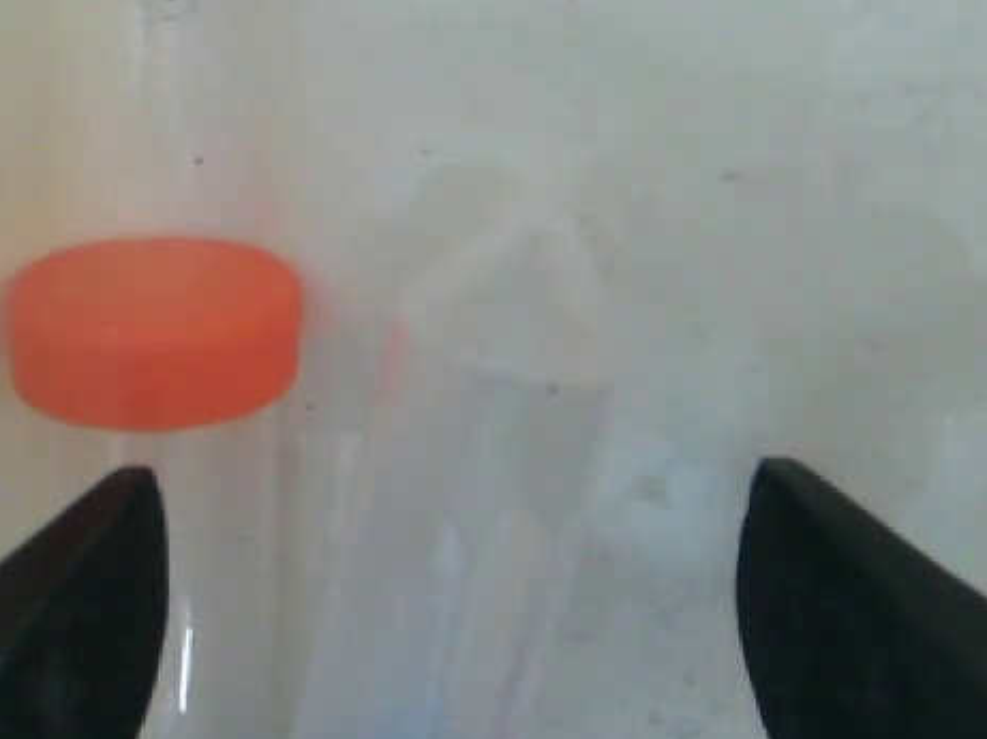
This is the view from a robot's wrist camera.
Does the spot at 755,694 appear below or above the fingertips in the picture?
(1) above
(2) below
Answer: 2
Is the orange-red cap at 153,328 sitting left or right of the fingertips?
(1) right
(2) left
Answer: 2
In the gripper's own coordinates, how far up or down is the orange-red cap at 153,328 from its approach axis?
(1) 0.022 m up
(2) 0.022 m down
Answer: 1
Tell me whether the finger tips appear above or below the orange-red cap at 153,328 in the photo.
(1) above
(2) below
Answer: 2
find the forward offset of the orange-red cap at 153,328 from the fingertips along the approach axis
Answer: 0.009 m
